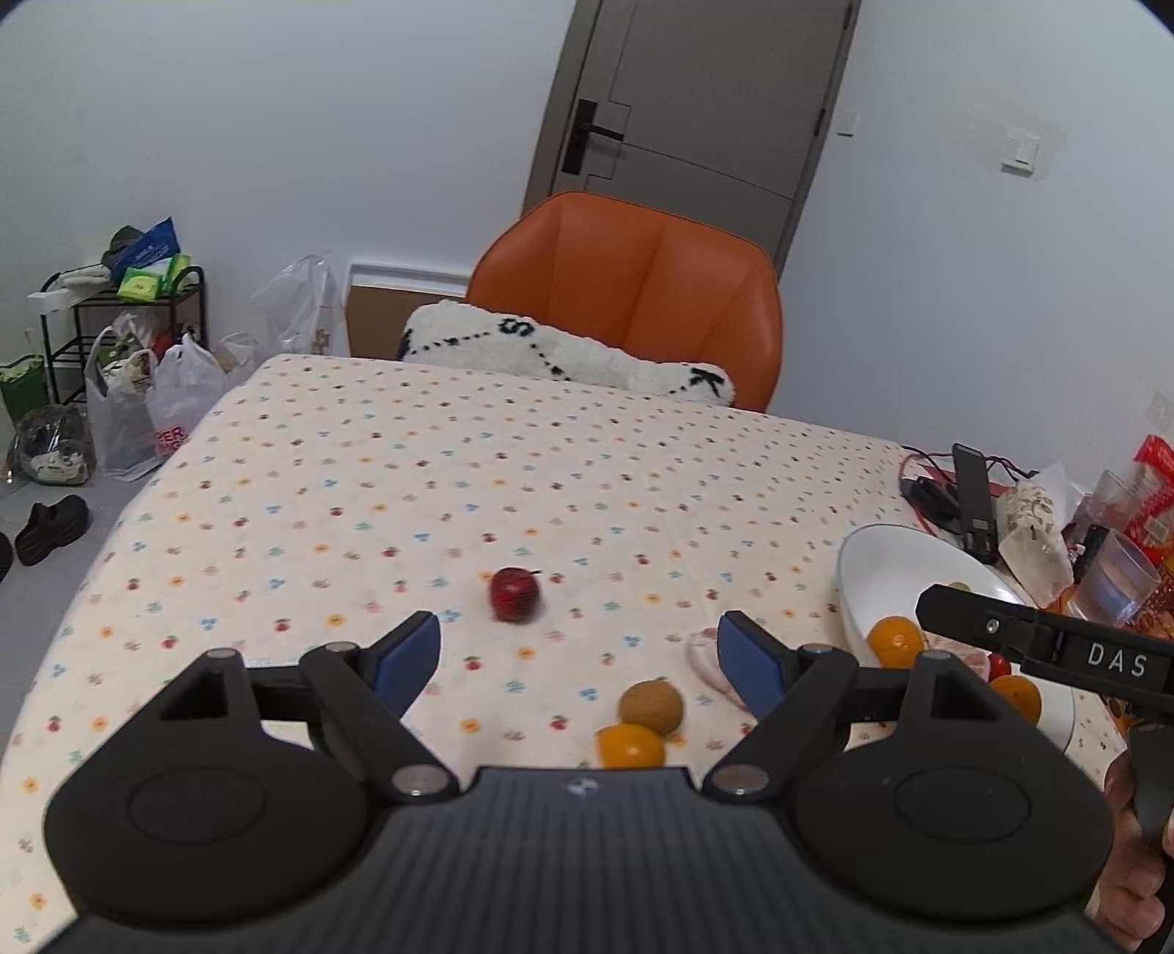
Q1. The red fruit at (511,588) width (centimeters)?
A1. 2.3 cm.

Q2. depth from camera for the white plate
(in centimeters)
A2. 33.3 cm.

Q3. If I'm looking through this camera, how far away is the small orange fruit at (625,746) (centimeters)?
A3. 19.5 cm.

